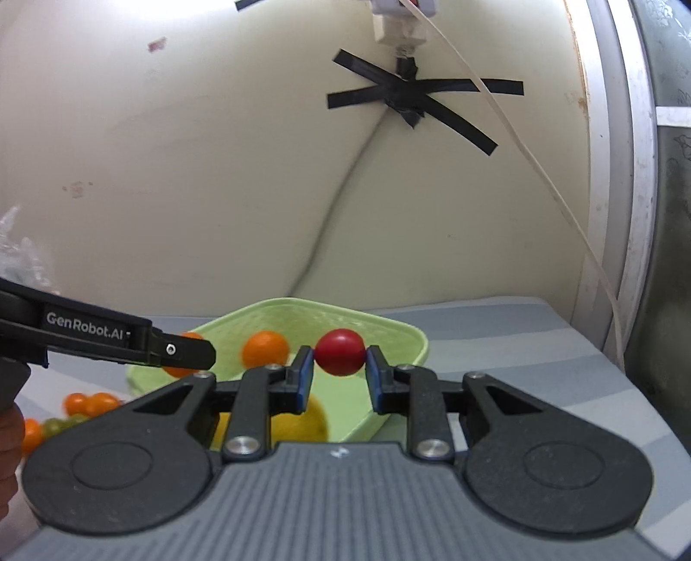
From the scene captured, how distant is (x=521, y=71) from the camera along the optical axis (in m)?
0.28

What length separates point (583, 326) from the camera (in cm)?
35.6

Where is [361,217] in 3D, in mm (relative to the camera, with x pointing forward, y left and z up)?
(366, -26, 72)

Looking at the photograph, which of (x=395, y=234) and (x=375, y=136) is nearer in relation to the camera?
(x=375, y=136)

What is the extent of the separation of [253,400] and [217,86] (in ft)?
1.25

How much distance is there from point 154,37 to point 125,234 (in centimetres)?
29.2

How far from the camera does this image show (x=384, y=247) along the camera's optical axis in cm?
37.7

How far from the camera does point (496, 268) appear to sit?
373mm

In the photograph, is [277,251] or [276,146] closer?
[276,146]

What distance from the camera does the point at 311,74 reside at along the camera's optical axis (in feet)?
1.02

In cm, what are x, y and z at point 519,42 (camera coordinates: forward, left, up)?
(26.5, -21.9, 28.8)

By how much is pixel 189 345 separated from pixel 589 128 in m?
0.48

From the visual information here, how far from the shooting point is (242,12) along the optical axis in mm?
281

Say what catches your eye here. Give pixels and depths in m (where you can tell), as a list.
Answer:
- red tomato (340, 351): 0.139 m
- hanging cable (539, 172)

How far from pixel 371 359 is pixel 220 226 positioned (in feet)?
1.06

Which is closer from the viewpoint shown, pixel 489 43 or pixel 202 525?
pixel 202 525

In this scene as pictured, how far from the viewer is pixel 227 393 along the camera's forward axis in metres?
0.09

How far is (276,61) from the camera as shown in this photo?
305 mm
